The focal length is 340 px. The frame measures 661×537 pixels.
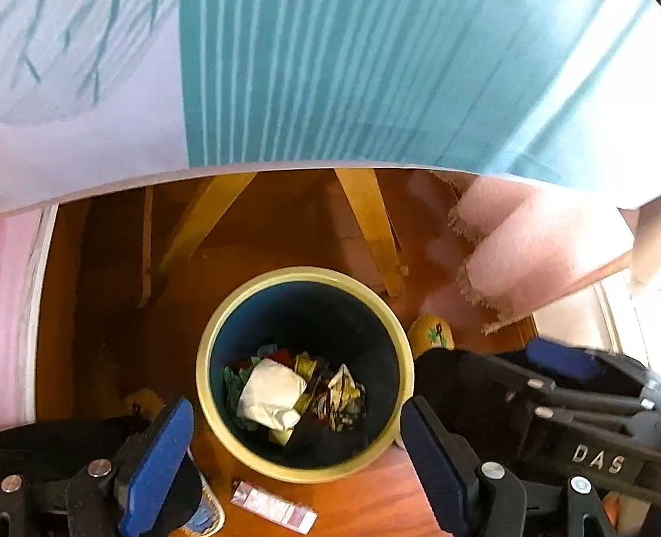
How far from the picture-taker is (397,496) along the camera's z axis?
0.507 m

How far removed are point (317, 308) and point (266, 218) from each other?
33.7 cm

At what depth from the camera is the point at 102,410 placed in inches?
17.65

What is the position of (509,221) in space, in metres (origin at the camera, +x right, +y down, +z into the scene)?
(0.310, -0.090, 0.518)

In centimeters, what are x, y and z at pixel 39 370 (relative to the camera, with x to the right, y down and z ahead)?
(-31.5, 10.0, 24.8)

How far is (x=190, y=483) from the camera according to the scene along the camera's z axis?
1.199 ft

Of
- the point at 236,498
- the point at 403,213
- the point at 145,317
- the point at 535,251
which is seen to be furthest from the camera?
the point at 403,213

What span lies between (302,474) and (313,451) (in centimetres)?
10.7

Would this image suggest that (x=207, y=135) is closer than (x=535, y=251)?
Yes

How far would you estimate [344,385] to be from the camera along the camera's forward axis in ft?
1.356

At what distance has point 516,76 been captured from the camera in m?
0.081

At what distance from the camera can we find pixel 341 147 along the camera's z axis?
0.100 meters

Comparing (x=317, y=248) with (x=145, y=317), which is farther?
(x=317, y=248)

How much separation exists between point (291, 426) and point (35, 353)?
323mm

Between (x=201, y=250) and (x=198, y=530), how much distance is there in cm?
52.3

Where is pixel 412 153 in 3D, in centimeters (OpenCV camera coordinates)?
(2.9, -4.0, 10.9)

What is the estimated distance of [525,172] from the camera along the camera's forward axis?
0.132 metres

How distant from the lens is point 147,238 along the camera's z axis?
1.492 ft

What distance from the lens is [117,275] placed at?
1.883 feet

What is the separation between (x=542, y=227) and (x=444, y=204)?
451mm

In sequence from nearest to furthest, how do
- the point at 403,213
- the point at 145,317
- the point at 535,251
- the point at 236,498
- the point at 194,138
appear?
the point at 194,138
the point at 236,498
the point at 535,251
the point at 145,317
the point at 403,213

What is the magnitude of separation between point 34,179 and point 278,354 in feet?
1.526
